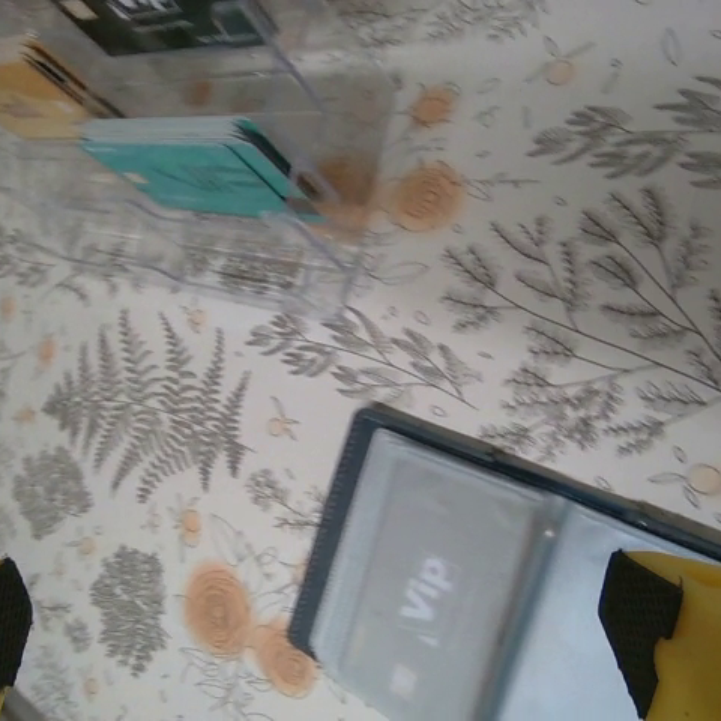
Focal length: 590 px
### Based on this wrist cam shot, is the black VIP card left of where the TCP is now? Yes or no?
yes

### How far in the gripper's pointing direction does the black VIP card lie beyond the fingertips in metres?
Looking down the gripper's axis, the fingertips are behind the black VIP card by 0.171 m.

